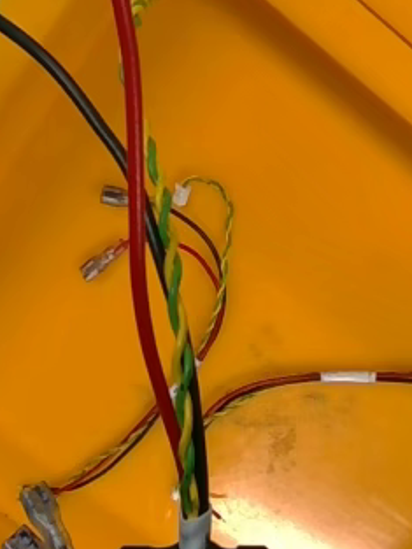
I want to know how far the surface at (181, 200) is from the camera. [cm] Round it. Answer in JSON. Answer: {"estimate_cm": 27}
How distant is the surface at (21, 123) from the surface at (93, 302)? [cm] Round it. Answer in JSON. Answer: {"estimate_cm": 8}
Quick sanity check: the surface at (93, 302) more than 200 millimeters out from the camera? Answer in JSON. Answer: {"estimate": true}
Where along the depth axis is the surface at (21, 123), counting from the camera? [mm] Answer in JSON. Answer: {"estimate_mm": 254}
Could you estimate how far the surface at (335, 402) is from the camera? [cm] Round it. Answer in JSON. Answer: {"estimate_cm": 30}
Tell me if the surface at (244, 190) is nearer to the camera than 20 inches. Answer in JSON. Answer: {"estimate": true}
